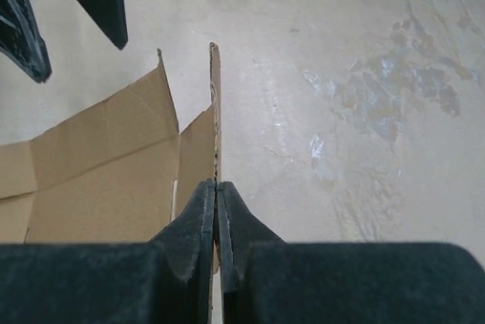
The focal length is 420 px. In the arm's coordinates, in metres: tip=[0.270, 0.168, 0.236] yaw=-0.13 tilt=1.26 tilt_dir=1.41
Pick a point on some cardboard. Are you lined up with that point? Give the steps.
Cardboard: at (92, 183)
Where the gripper would land if lowered vertically: (192, 254)
Offset right in the image ≈ -0.087 m
Offset up in the image ≈ 0.053 m
Image right, in the arm's axes = (cos(yaw), sin(yaw)) = (cos(-0.13), sin(-0.13)) = (0.992, -0.130)
Image up, in the arm's axes = (-sin(yaw), cos(yaw)) = (0.130, 0.992)
Move = offset right × image right + offset up × image up = -0.087 × (0.992, -0.130) + 0.053 × (0.130, 0.992) = (-0.079, 0.064) m
New position = tip + move = (0.270, 0.168) + (-0.079, 0.064) = (0.191, 0.232) m
Distance to move = √((-0.079)² + 0.064²) = 0.102 m
Lined up (within 0.02 m)? 0.102 ≥ 0.02, so no
